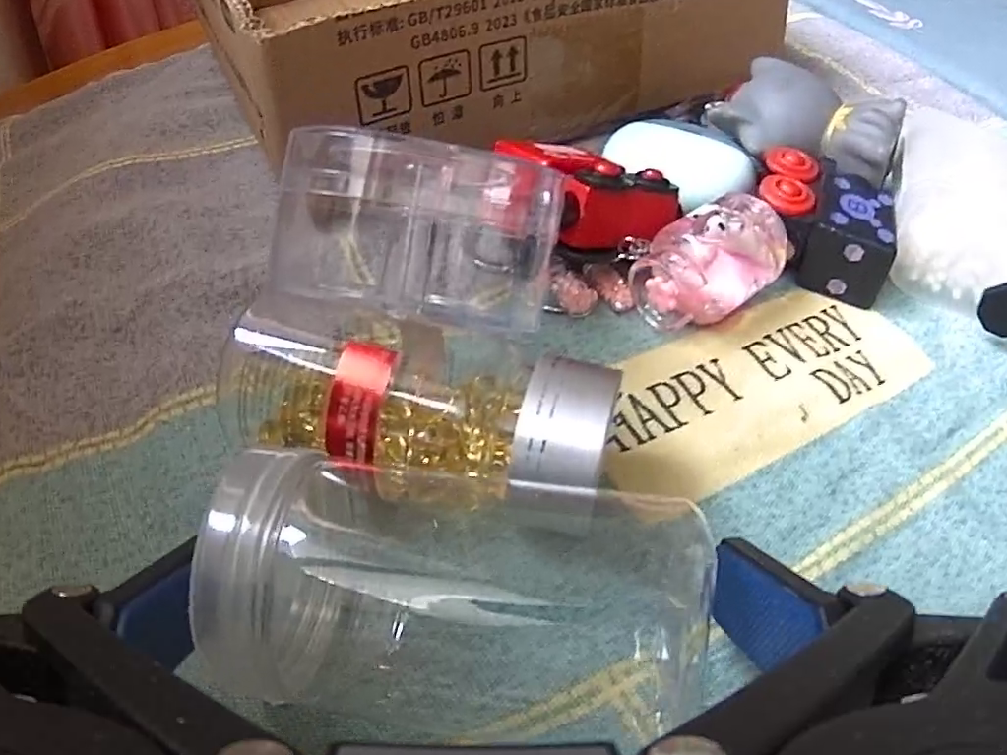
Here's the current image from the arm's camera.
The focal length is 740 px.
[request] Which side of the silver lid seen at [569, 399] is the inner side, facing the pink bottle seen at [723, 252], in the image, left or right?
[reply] right
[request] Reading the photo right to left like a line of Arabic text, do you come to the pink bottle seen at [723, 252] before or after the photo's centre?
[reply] before
